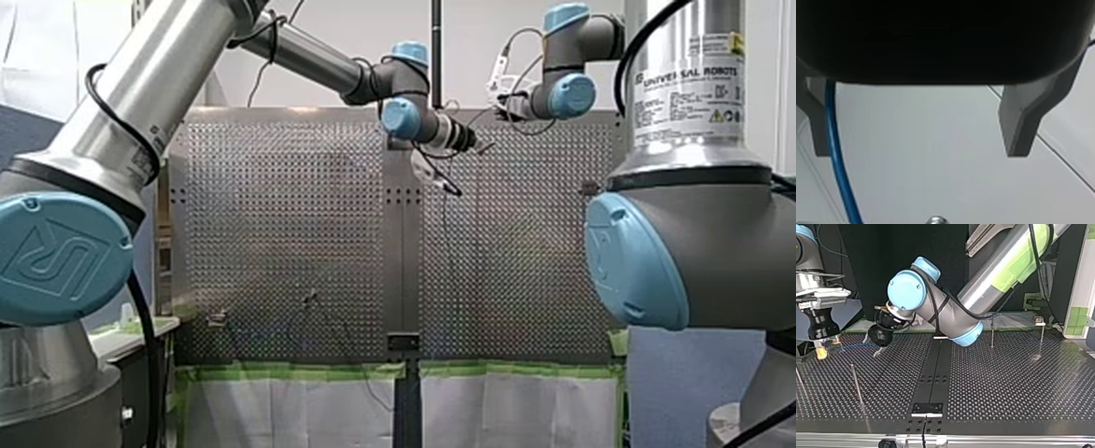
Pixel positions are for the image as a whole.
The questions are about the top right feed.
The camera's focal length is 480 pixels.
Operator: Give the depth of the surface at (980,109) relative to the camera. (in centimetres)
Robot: 132.9 centimetres from the camera.
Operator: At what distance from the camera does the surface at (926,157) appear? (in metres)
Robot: It's roughly 1.411 metres from the lens.
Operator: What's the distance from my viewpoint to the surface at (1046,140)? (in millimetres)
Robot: That's 1215 millimetres.
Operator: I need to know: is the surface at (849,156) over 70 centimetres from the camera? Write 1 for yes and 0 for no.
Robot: 1
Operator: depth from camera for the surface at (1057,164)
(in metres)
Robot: Around 1.175 metres.
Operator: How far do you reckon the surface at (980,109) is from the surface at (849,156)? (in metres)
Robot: Around 0.523 metres.
